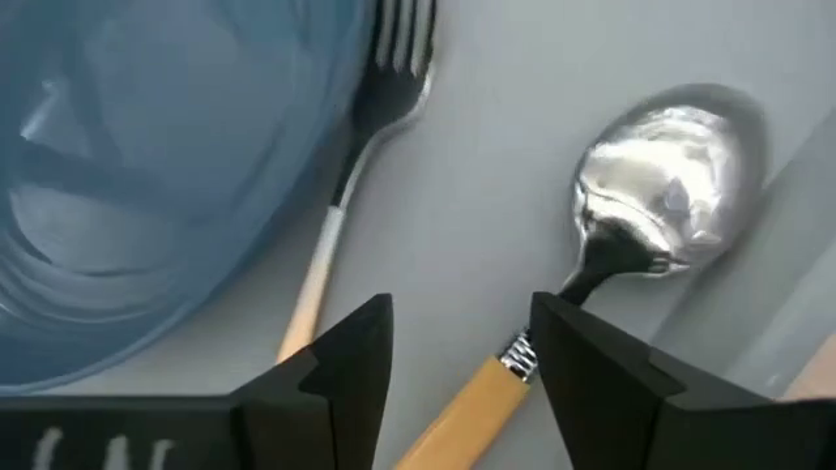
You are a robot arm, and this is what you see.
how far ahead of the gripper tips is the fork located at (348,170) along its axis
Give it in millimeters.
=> 55 millimetres.
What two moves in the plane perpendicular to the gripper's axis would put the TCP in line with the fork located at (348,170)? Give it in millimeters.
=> 36 millimetres to the left; 25 millimetres up.
